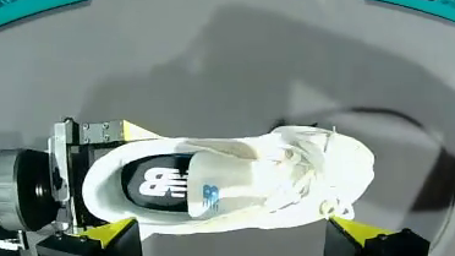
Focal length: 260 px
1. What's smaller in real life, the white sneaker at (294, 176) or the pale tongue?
The pale tongue.
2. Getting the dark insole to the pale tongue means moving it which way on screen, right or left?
Right.
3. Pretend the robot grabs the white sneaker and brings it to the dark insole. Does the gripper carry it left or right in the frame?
Left.
